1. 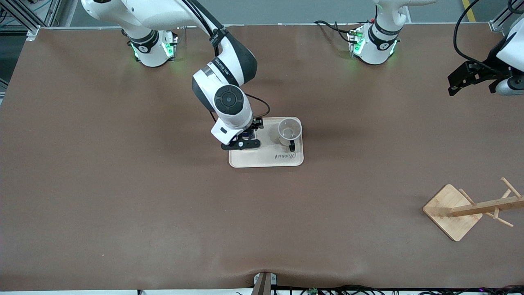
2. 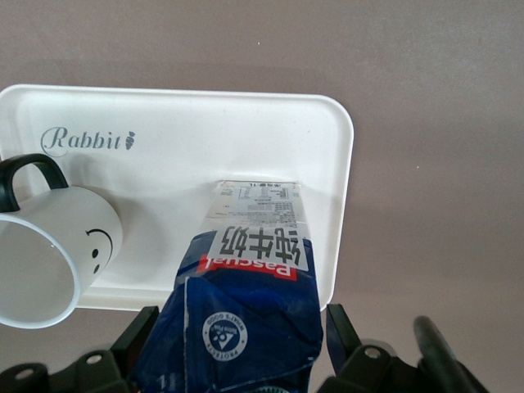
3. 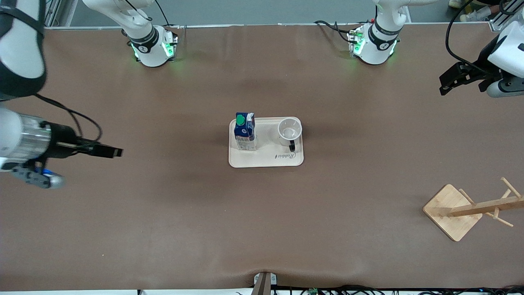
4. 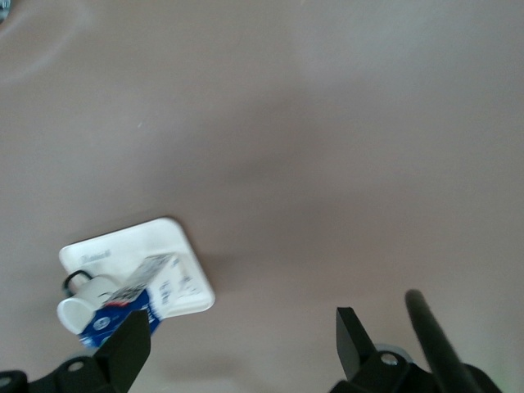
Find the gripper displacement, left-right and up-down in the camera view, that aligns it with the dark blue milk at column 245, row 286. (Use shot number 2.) right 3 mm, then up 27 mm
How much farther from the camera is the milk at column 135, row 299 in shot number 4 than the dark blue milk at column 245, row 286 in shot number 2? 378 mm
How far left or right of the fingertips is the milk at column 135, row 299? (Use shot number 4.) left 193 mm
